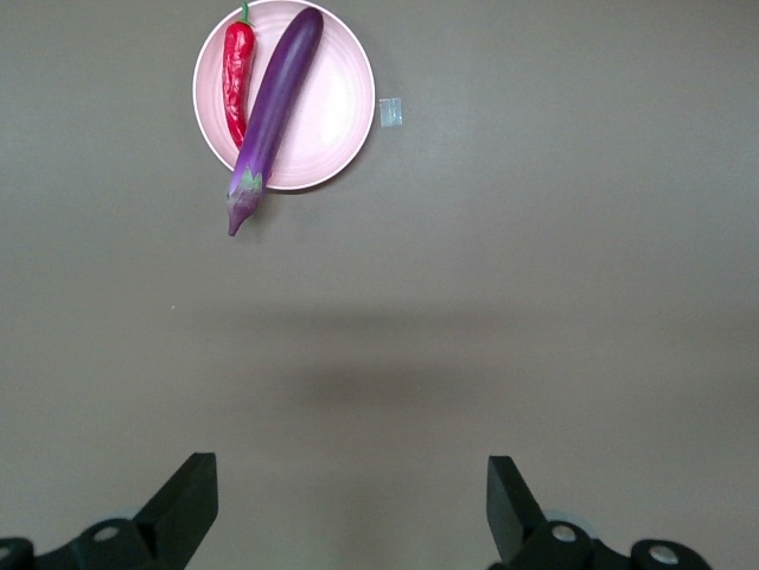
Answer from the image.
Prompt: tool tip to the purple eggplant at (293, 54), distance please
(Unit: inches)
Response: 18

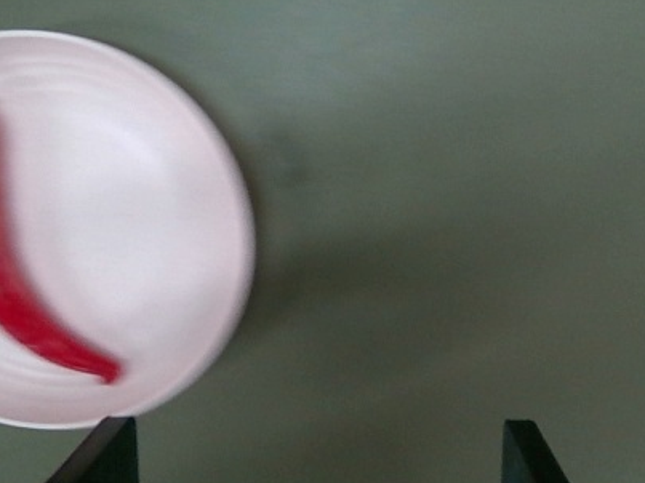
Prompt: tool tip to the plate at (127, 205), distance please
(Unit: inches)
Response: 8

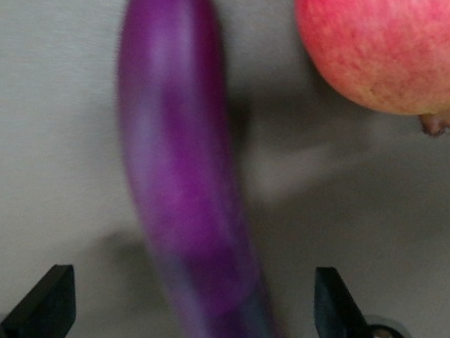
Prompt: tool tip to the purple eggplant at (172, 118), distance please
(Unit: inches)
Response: 3

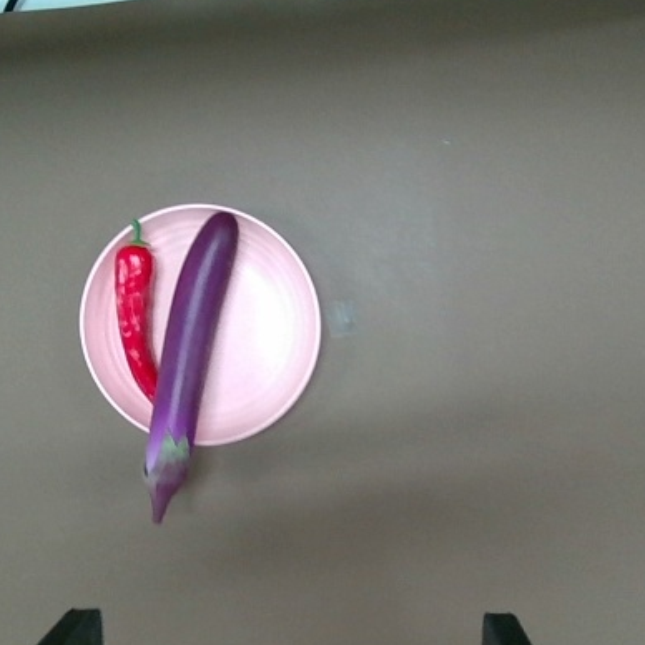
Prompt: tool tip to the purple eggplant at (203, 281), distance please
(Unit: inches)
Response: 15

